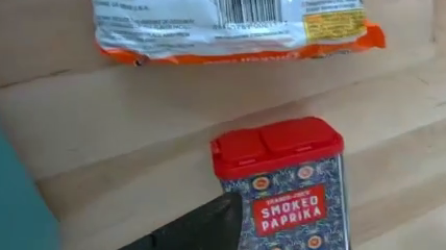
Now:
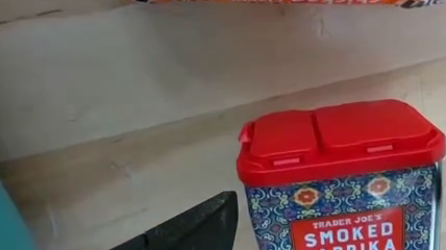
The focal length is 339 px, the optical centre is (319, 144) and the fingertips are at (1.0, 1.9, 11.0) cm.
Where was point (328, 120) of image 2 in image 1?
[270, 133]
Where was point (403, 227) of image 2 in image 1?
[324, 198]
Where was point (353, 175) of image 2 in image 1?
[289, 166]
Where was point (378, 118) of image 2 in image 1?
[301, 129]
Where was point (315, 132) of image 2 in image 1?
[262, 142]
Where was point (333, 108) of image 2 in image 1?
[272, 125]
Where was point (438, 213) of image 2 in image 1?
[344, 185]
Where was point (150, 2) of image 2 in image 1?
[143, 65]
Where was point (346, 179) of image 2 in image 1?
[285, 170]
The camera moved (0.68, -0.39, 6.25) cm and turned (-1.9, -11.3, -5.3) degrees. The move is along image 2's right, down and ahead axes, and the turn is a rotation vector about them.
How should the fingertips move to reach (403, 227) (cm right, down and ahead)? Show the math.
In image 1: (324, 198)
Lens distortion: small
With the camera's turn undone = (324, 198) rotated by (1.9, 11.3, 5.3) degrees = (387, 191)
Parallax in y = 191 - 227 = -36 px
Pixels from centre = 191 - 144 = 47 px
Depth = (focal length * move down - pixels from centre * move ahead) / parallax = (339 * (-0.39) - 47 * 6.25) / (-36) = (-132.21 - 293.75) / (-36) = -425.96 / (-36) = 11.8 cm
Right of the camera = (x - centre x) * depth / focal length = (403 - 319) * 11.8 / 339 = 2.9 cm
Down from the camera = (y - centre y) * depth / focal length = (227 - 144) * 11.8 / 339 = 2.9 cm
From the fingertips = (right, down, depth) - fingertips = (2.9, 2.9, 11.8) - (1.0, 1.9, 11.0) = (1.9, 1.0, 0.8) cm
If I closed now, would that point be between the fingertips? maybe
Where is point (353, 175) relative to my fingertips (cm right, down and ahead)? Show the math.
In image 1: (289, 166)
Lens distortion: small
With the camera's turn undone = (289, 166) rotated by (1.9, 11.3, 5.3) degrees = (355, 155)
Parallax in y = 155 - 175 = -20 px
Pixels from centre = 155 - 144 = 11 px
Depth = (focal length * move down - pixels from centre * move ahead) / parallax = (339 * (-0.39) - 11 * 6.25) / (-20) = (-132.21 - 68.75) / (-20) = -200.96 / (-20) = 10.0 cm
Right of the camera = (x - centre x) * depth / focal length = (353 - 319) * 10.0 / 339 = 1.0 cm
Down from the camera = (y - centre y) * depth / focal length = (175 - 144) * 10.0 / 339 = 0.9 cm
From the fingertips = (right, down, depth) - fingertips = (1.0, 0.9, 10.0) - (1.0, 1.9, 11.0) = (0.0, -1.0, -1.0) cm
If I closed now, would that point be between the fingertips? maybe
